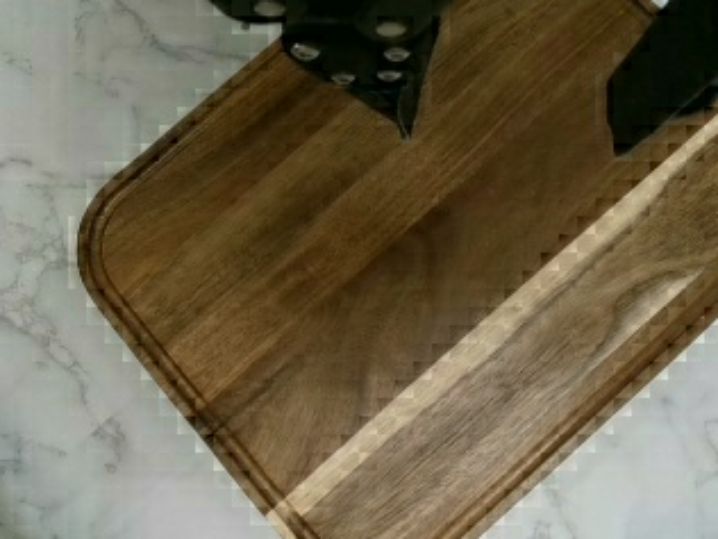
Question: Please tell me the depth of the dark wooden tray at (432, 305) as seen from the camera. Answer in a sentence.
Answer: It's roughly 42.2 cm from the lens.

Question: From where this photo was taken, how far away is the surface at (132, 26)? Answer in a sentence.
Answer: It's roughly 47.6 cm from the lens.

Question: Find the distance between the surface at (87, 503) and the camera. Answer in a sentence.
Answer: That's 43.3 cm.

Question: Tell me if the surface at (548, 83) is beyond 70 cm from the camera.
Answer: No.

